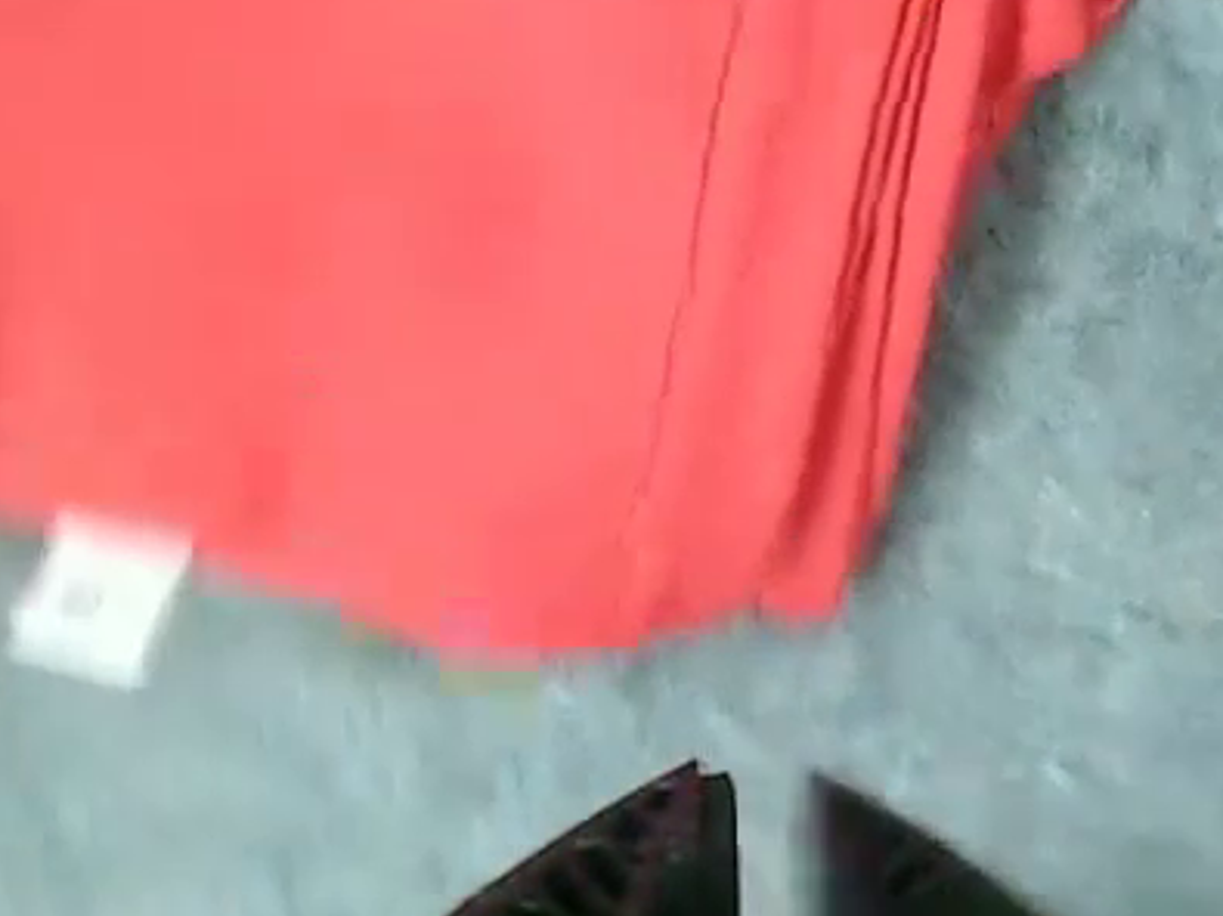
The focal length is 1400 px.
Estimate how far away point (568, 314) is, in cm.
18.5
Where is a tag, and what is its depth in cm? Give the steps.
Pixel: (97, 601)
Edge pixels: (31, 578), (166, 623)
Size in pixels = √((166 − 31)² + (623 − 578)²) = 142 px
True size ≈ 2.0 cm
Distance from the camera = focal length × true size ÷ size in pixels = 1400 × 2.0 ÷ 142 = 19.7 cm
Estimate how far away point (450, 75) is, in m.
0.176
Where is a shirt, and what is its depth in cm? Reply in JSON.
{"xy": [438, 249], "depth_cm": 18.3}
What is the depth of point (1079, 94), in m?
0.175
